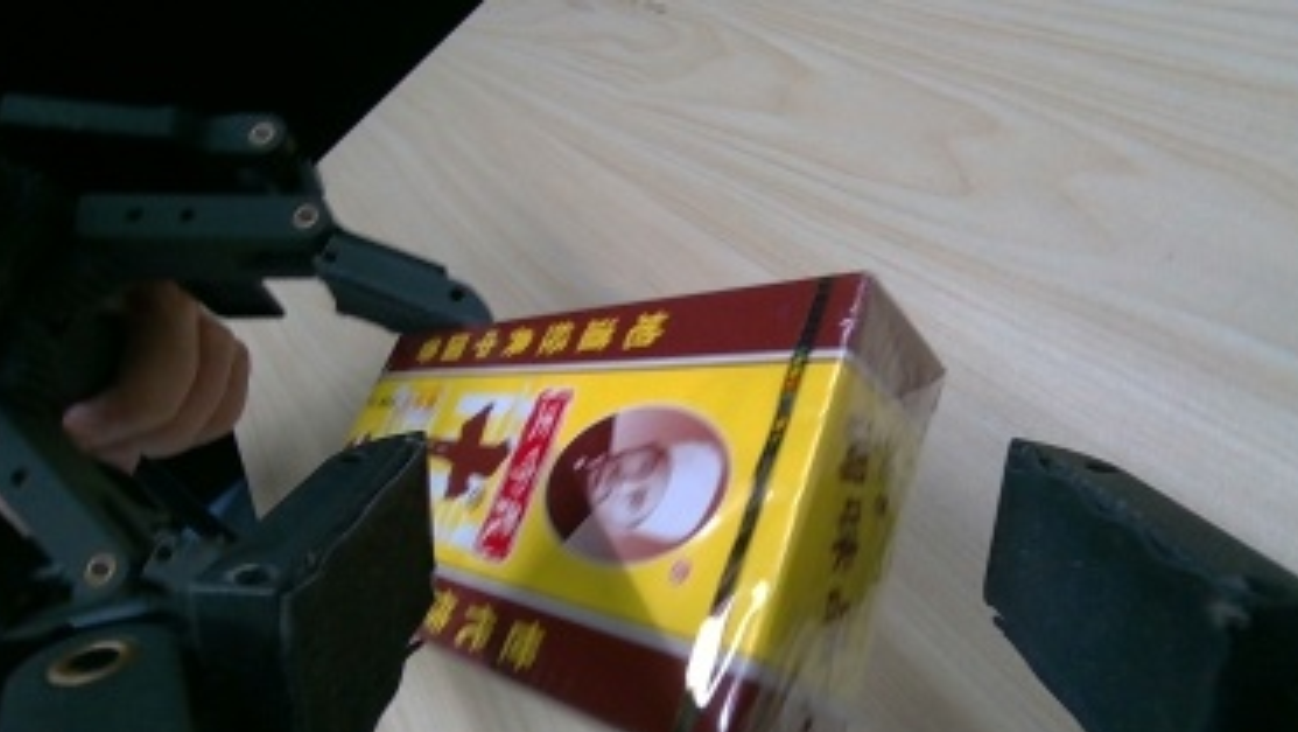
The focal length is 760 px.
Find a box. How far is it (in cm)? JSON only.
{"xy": [676, 436], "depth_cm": 10.1}
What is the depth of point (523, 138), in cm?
33.7
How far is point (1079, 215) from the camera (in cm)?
18.3
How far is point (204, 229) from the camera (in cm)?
15.6
